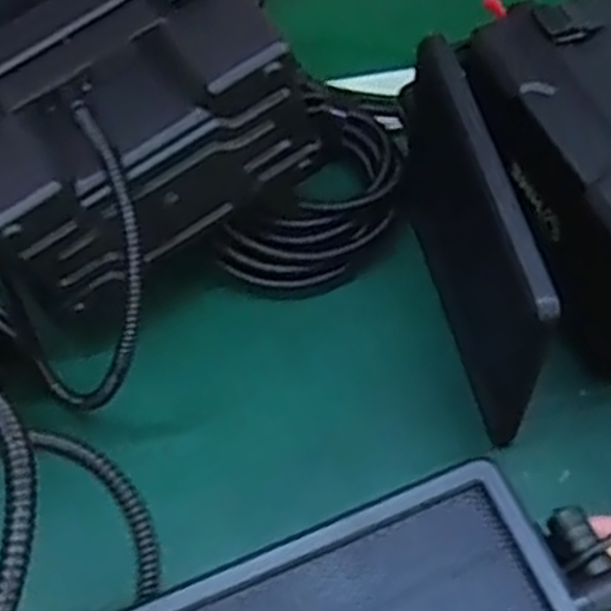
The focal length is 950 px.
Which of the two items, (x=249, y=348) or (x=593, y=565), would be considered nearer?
(x=593, y=565)

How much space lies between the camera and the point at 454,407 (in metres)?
0.485

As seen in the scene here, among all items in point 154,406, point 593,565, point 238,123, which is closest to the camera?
point 593,565

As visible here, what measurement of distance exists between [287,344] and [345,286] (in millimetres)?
48

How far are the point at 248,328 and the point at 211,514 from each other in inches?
4.33

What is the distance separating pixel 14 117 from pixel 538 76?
245 mm

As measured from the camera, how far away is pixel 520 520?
30.1 cm

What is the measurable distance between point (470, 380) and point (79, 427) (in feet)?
0.657

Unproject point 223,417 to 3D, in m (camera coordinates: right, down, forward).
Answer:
(-0.042, 0.058, 0.492)

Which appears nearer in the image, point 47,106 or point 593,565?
point 593,565

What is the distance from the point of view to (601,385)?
1.567 ft

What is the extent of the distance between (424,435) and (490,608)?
0.188m

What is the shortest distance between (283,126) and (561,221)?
14.3cm

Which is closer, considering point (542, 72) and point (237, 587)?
point (237, 587)

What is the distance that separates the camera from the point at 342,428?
486mm

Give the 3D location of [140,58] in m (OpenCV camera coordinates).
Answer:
(-0.076, -0.112, 0.460)

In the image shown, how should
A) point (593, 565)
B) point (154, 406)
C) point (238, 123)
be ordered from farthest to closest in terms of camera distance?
point (154, 406) > point (238, 123) > point (593, 565)

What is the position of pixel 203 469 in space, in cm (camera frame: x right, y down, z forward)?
(-5.1, 8.3, 47.4)

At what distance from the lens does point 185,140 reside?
1.453 ft

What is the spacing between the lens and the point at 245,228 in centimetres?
51.1

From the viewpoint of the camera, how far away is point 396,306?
52.4cm

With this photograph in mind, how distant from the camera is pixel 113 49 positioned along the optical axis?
46.1cm

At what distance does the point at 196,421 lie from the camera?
1.606 feet
